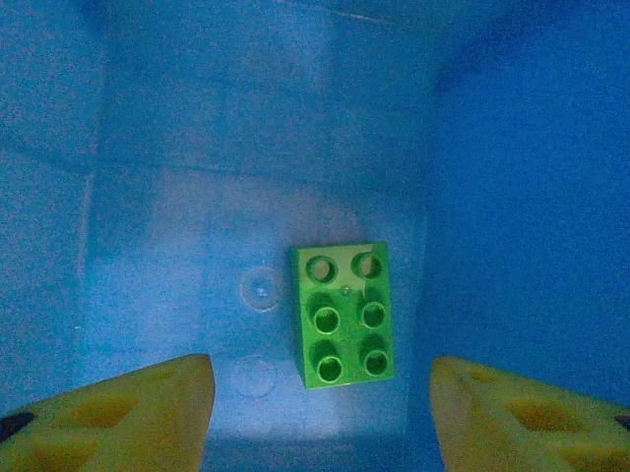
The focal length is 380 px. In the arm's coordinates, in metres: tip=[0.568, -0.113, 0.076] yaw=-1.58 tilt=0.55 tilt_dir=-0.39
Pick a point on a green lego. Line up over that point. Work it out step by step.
Green lego: at (345, 305)
Where the gripper would land: (296, 340)
Gap right in the image ≈ 0.017 m
Gap up in the image ≈ 0.011 m
Image right, in the arm's axes = (cos(yaw), sin(yaw)) = (cos(-1.58), sin(-1.58)) = (-0.009, -1.000)
Image up, in the arm's axes = (-sin(yaw), cos(yaw)) = (1.000, -0.009)
Move = gap right · image right + gap up · image up = 0.017 · (-0.009, -1.000) + 0.011 · (1.000, -0.009) = (0.011, -0.017) m
Target = tip + move = (0.568, -0.113) + (0.011, -0.017) = (0.579, -0.130) m
Distance to move = √(0.011² + (-0.017)²) = 0.02025 m
Lined up already (within 0.02 m)? 0.02025 ≥ 0.02, so no
